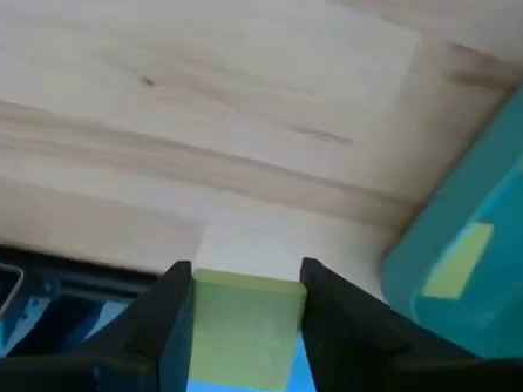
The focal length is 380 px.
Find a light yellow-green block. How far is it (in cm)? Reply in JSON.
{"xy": [445, 283], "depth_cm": 25.9}
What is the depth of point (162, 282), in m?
0.086
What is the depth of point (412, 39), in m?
0.205
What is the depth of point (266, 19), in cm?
19.7
